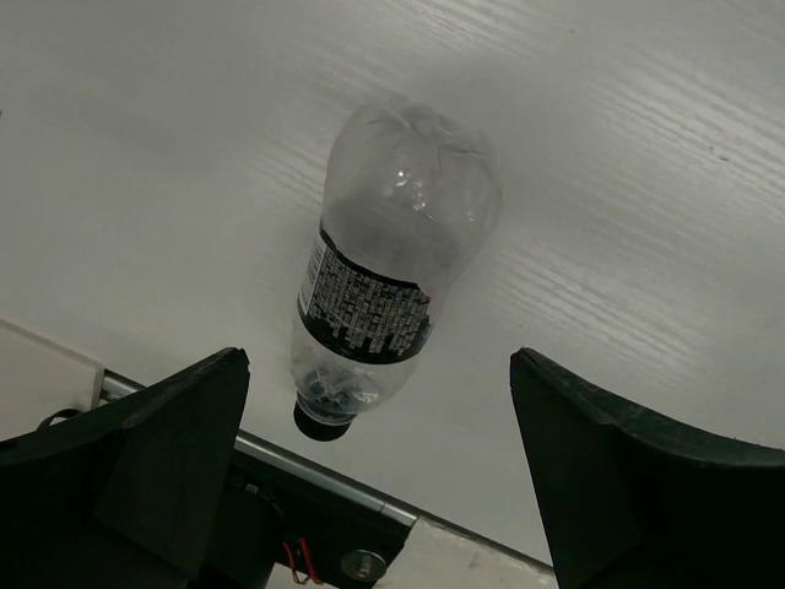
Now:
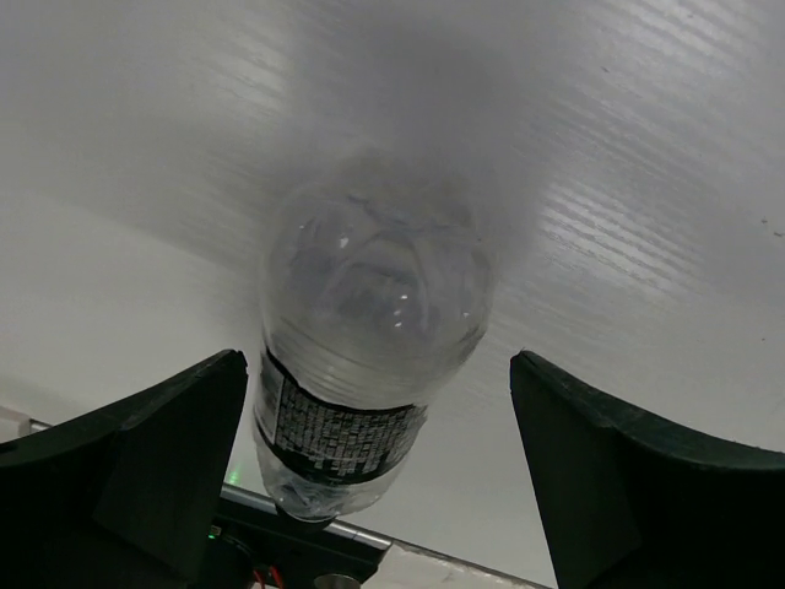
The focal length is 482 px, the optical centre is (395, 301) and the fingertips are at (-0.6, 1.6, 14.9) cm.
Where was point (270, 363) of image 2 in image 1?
[320, 239]
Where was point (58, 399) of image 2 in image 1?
[130, 346]
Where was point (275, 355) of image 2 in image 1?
[325, 228]
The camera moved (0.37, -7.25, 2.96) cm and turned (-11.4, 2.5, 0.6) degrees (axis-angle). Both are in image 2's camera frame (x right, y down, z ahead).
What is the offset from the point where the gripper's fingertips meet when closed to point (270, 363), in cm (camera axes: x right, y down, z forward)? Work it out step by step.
Same point in image 1: (320, 239)
Lens distortion: small
Without the rotation = (320, 239) rotated by (11.4, -2.5, -0.6) degrees = (293, 138)
Disparity in y = 138 - 363 = -225 px
Pixels from centre = 138 - 301 = -163 px
Depth = (focal length * move down - pixels from centre * move ahead) / disparity = (482 * (-7.25) - (-163) * 2.96) / (-225) = (-3494.5 - (-482.48)) / (-225) = -3012.02 / (-225) = 13.4 cm
Right of the camera = (x - centre x) * depth / focal length = (270 - 395) * 13.4 / 482 = -3.5 cm
Down from the camera = (y - centre y) * depth / focal length = (363 - 301) * 13.4 / 482 = 1.7 cm
Offset = (right, down, depth) - fingertips = (-3.5, 1.7, 13.4) - (-0.6, 1.6, 14.9) = (-2.9, 0.1, -1.5) cm
Between the fingers? maybe
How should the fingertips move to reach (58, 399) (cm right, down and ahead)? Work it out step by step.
Same point in image 1: (130, 346)
Lens distortion: small
Without the rotation = (130, 346) rotated by (11.4, -2.5, -0.6) degrees = (102, 253)
Disparity in y = 253 - 399 = -146 px
Pixels from centre = 253 - 301 = -48 px
Depth = (focal length * move down - pixels from centre * move ahead) / disparity = (482 * (-7.25) - (-48) * 2.96) / (-146) = (-3494.5 - (-142.08)) / (-146) = -3352.42 / (-146) = 23.0 cm
Right of the camera: about -16.4 cm
Down from the camera: about 4.7 cm
Offset = (right, down, depth) - fingertips = (-16.4, 4.7, 23.0) - (-0.6, 1.6, 14.9) = (-15.8, 3.1, 8.1) cm
Between the fingers? no
